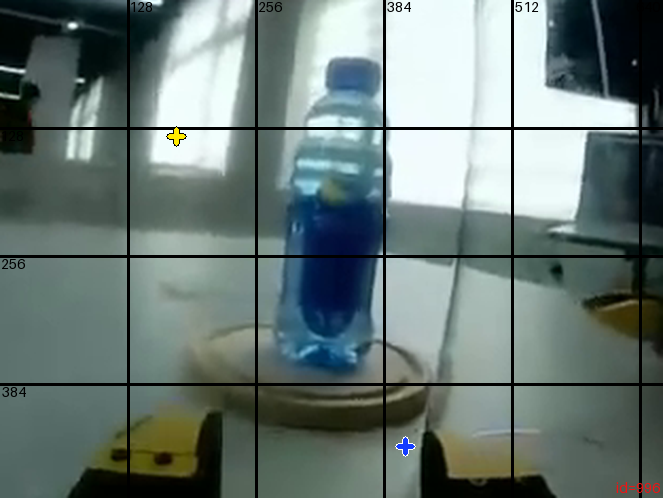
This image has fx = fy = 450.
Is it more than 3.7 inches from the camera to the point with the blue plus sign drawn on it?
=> yes
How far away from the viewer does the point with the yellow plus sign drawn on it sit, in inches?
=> 136.6 inches
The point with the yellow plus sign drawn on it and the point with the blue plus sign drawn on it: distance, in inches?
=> 143.5 inches
